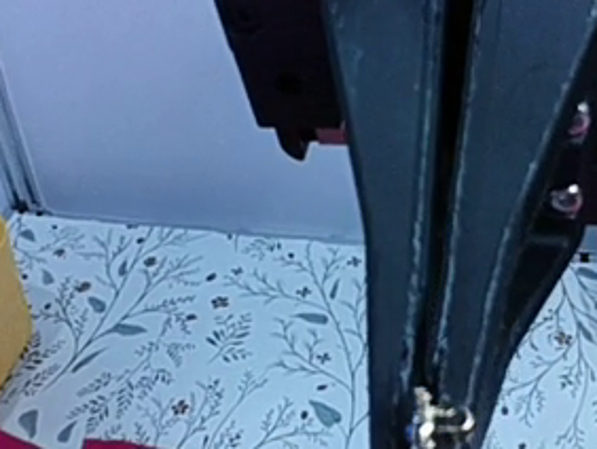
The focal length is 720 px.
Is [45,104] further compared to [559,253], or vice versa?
[45,104]

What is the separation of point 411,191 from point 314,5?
0.05 metres

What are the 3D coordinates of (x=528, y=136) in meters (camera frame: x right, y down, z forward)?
(0.033, -0.012, 0.098)

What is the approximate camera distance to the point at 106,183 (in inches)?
33.62

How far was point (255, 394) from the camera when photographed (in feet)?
1.90

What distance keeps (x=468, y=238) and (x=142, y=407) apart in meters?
0.52

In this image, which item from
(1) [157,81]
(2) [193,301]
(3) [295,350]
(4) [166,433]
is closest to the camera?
(4) [166,433]

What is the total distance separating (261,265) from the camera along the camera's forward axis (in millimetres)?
709

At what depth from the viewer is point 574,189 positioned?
131 mm

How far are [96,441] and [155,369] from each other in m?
0.10

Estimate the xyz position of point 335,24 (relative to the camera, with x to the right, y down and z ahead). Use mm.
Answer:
(6, -32, 113)

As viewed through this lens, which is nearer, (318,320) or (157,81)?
(318,320)

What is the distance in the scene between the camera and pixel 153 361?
62.0 cm

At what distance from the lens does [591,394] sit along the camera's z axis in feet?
1.73

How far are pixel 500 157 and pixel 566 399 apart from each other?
1.608ft

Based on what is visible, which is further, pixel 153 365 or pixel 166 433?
pixel 153 365

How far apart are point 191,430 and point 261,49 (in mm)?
466

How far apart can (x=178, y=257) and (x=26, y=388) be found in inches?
8.30

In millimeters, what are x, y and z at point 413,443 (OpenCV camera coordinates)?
(14, 28, 90)

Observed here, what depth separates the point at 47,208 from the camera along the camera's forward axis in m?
0.91

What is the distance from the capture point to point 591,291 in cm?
62.3

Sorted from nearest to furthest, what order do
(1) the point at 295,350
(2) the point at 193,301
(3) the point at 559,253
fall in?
1. (3) the point at 559,253
2. (1) the point at 295,350
3. (2) the point at 193,301

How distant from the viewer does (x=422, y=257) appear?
0.10 m
